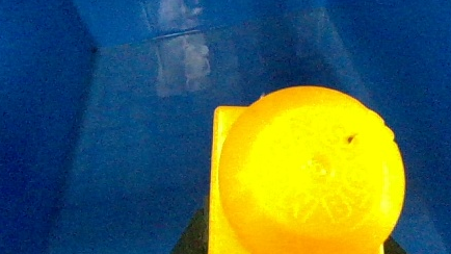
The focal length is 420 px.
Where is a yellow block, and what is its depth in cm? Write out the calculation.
Location: (308, 177)
Edge pixels: (210, 229), (392, 229)
Apparent size = 392 - 210 = 182 px
Real size ≈ 3.0 cm
Depth = focal length × real size / apparent size = 420 × 3.0 / 182 = 6.9 cm
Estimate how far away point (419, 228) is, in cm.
31.6
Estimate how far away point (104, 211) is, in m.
0.389
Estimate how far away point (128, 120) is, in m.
0.468
